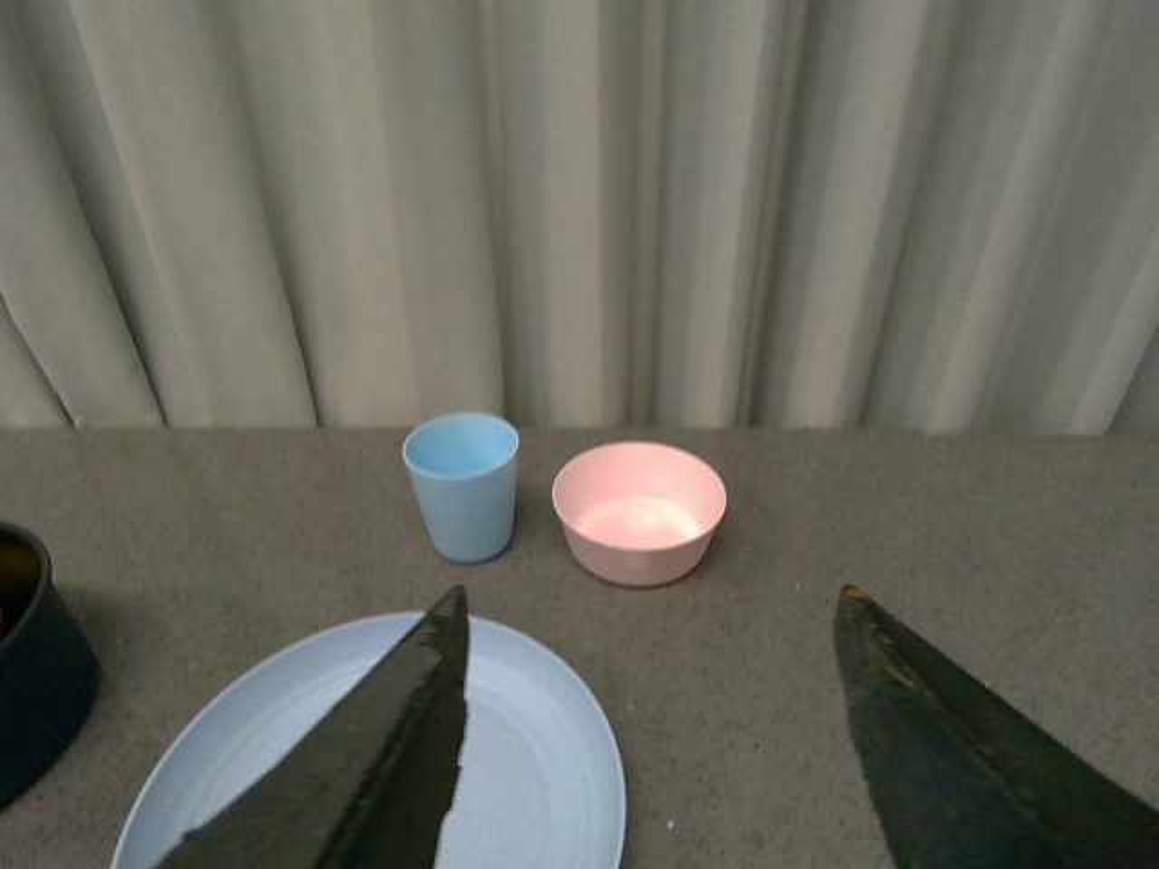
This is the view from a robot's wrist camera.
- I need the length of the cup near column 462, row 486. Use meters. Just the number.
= 0.105
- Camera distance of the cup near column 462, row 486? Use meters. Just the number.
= 0.456
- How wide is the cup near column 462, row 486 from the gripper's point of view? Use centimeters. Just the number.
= 6.6
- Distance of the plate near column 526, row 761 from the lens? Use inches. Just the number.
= 14.4
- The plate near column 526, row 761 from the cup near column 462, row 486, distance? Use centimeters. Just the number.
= 16.9
